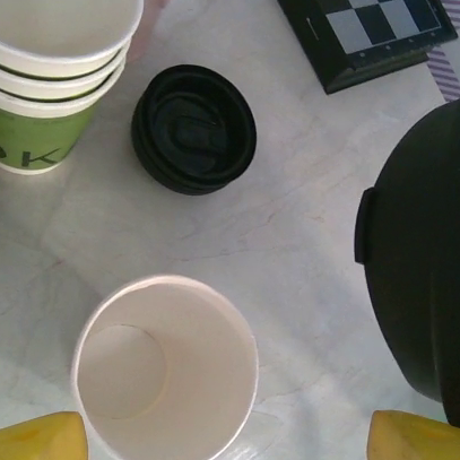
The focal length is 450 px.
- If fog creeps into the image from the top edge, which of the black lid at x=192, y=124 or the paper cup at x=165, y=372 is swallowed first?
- the black lid
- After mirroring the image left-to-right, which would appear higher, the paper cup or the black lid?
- the black lid
